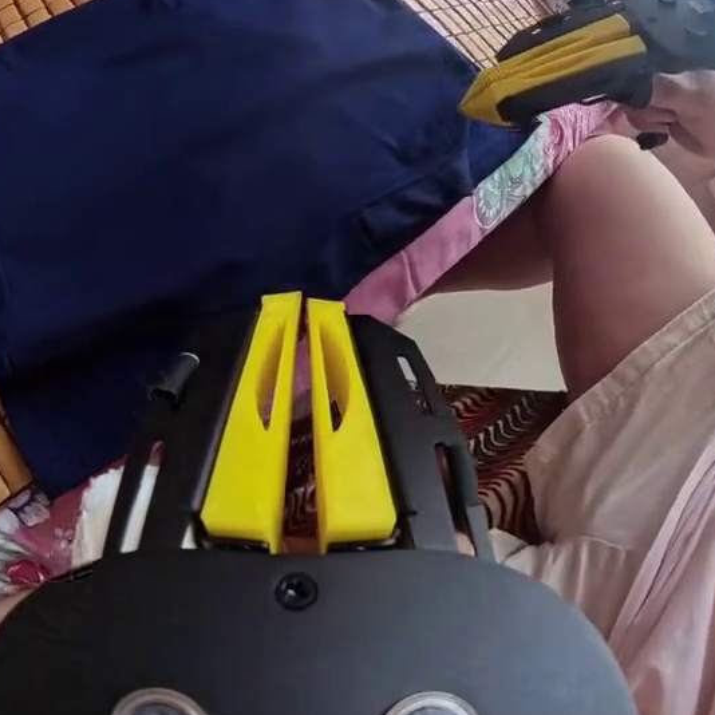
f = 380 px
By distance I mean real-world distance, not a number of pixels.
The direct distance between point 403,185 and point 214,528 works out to 0.244 m.
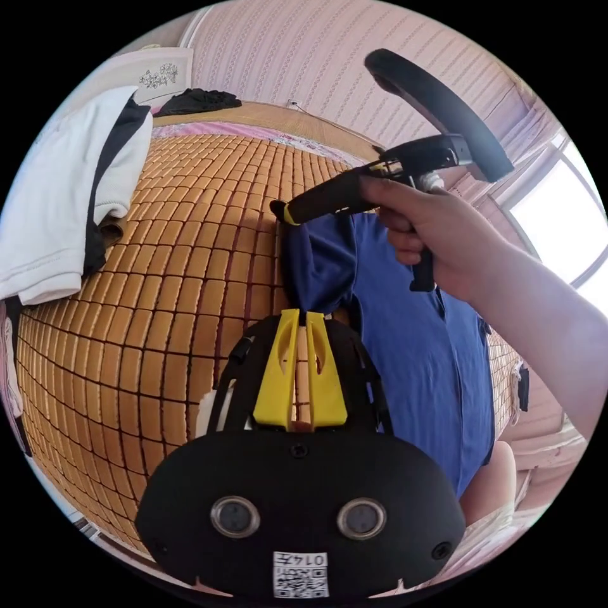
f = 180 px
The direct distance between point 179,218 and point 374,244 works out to 0.288 m.
